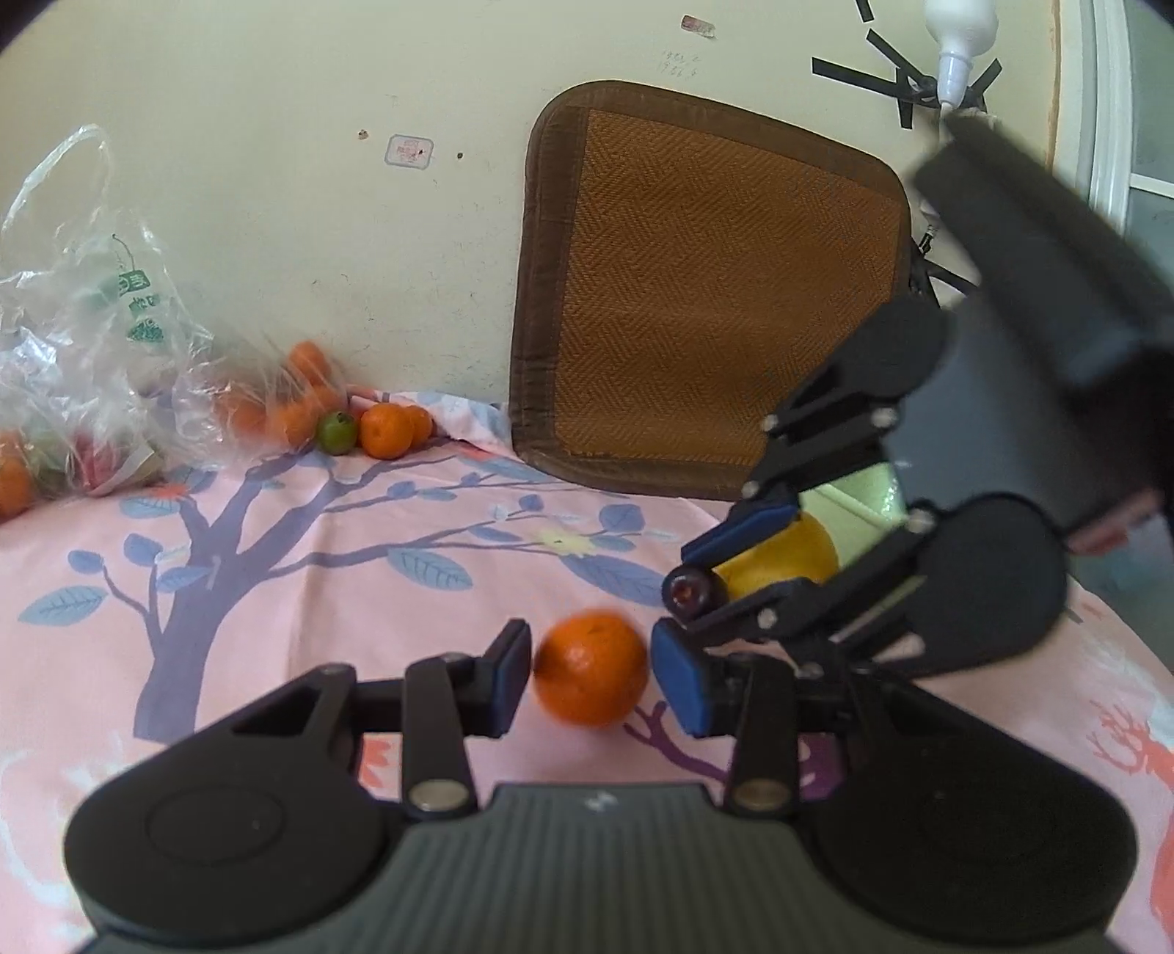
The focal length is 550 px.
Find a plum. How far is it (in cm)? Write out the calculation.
Location: (690, 592)
Edge pixels: (664, 603), (720, 577)
Apparent size = sqrt((720 - 664)^2 + (603 - 577)^2) = 62 px
Real size: about 2.6 cm
Distance from the camera = focal length * real size / apparent size = 550 * 2.6 / 62 = 23.1 cm
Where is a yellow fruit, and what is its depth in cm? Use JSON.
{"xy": [786, 561], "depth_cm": 23.2}
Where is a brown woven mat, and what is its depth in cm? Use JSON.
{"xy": [718, 293], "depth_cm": 43.0}
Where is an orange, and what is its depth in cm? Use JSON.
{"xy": [591, 679], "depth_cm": 13.9}
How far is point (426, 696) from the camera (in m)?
0.085
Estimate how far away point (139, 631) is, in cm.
14.8
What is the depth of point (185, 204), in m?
0.282
